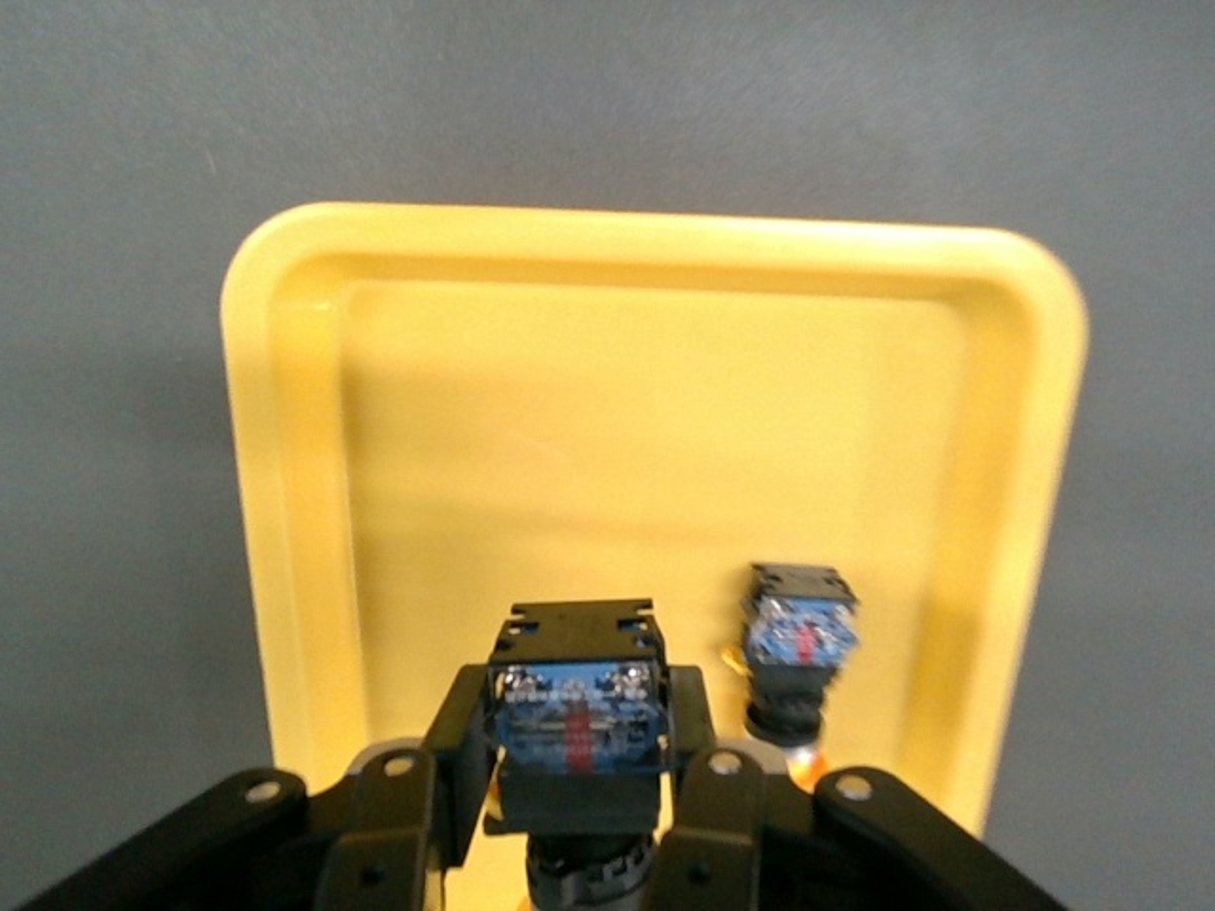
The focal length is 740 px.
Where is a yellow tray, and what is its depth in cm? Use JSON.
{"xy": [500, 407], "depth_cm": 25.9}
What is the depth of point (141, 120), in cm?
23.9
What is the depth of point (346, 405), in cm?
25.8
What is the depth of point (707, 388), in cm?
25.7
